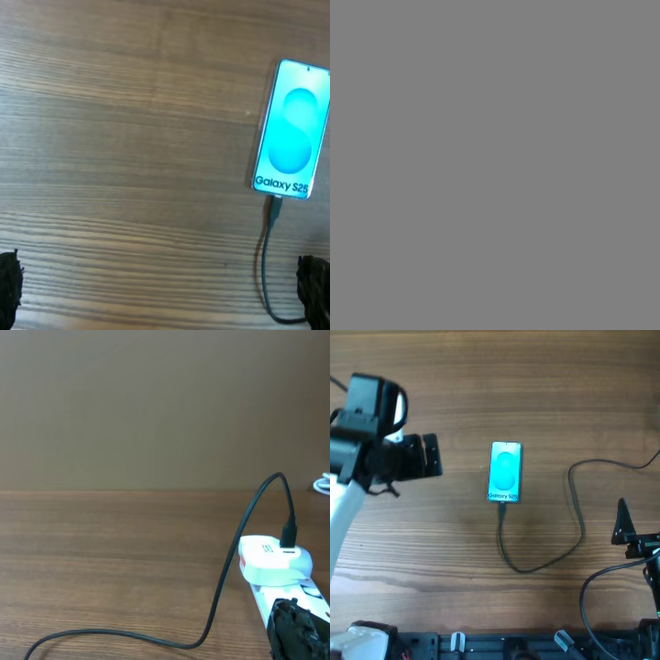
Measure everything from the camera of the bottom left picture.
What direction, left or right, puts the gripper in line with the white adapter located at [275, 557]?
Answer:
Pretty sure it's right.
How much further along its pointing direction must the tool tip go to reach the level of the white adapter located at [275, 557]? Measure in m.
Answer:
The white adapter located at [275, 557] is 0.20 metres ahead.
